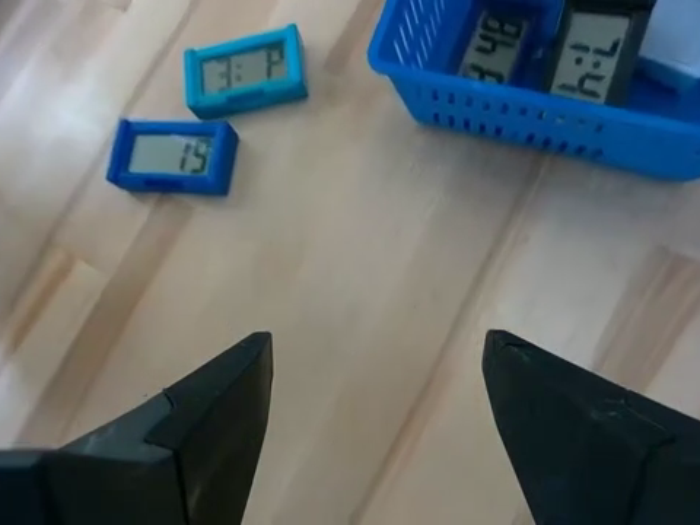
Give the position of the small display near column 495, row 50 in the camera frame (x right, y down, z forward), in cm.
[7.3, -10.1, 21.8]

